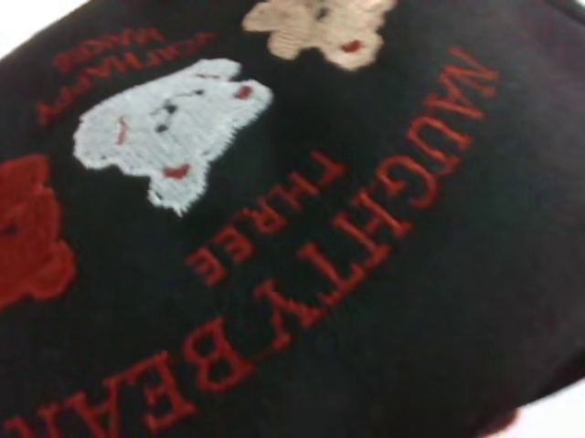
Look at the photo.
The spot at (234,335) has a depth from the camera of 9.6 centimeters.
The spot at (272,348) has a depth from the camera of 9.4 centimeters.
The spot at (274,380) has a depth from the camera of 9.2 centimeters.
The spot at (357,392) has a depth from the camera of 9.1 centimeters.
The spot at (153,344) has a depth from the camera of 9.7 centimeters.
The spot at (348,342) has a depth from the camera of 9.3 centimeters.
